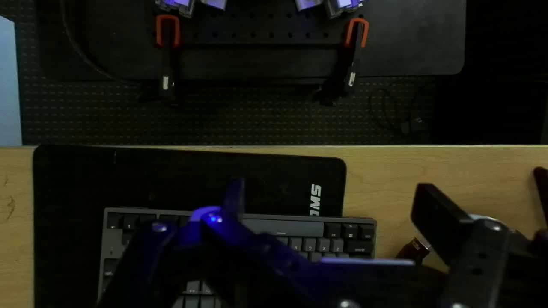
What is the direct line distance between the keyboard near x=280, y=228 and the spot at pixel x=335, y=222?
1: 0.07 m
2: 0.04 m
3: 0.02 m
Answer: 1
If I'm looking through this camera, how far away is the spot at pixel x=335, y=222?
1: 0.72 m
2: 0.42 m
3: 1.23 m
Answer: 2
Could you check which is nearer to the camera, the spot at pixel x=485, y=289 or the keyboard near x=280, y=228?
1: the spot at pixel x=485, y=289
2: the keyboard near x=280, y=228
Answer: 1
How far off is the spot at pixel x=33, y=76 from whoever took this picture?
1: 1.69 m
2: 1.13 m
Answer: 2
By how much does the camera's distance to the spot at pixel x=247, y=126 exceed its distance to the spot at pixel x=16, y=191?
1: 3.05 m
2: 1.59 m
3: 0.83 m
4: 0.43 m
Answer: 3
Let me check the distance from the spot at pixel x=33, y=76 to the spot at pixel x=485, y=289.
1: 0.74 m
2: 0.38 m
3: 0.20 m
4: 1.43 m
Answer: 4
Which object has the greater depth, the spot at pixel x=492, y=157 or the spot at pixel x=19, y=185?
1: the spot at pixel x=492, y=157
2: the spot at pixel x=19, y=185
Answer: 1
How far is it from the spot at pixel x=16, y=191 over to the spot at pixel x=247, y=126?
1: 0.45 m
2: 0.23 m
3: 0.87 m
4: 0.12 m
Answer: 3
